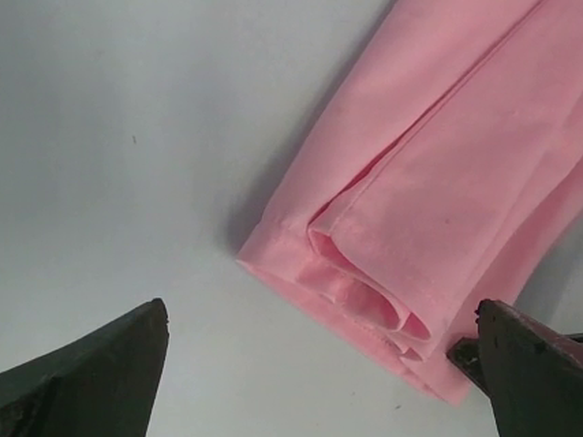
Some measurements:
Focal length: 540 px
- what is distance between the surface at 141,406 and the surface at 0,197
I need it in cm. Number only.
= 9.0
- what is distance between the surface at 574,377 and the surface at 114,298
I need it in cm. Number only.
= 16.0
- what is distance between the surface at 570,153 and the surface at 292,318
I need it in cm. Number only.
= 17.9
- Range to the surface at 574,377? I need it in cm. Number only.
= 8.8
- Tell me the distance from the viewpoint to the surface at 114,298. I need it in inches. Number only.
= 7.8
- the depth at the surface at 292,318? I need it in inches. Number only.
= 9.4
